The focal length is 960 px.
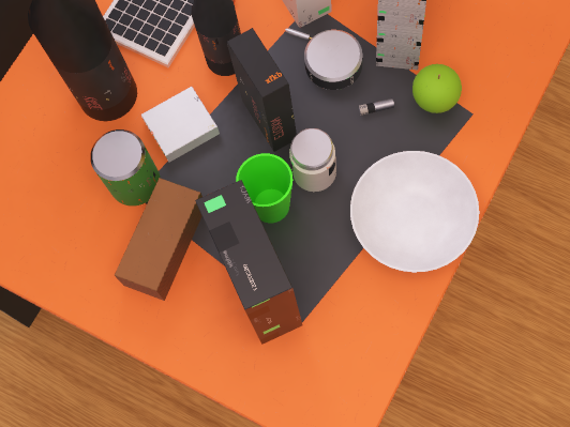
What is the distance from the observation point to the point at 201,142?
139.8 centimetres

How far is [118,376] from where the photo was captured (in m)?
2.159

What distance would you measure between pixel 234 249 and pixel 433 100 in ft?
1.298

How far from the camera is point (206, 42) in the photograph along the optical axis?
134.6 centimetres

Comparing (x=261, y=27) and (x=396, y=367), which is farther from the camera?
(x=261, y=27)

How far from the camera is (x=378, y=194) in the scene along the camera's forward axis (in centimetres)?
134.3

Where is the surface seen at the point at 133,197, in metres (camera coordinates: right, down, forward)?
(-0.210, -0.022, 1.342)

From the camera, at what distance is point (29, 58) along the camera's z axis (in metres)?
1.470

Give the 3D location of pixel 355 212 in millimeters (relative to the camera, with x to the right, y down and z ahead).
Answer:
(95, -1, 1309)

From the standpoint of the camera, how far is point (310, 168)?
1.281 meters

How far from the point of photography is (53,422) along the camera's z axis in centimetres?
213.7

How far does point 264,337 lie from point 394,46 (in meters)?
0.448

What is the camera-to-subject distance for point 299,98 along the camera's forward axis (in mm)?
1414

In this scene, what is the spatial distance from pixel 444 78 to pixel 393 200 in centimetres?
18.4

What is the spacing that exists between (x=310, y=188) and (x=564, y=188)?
1.067 m
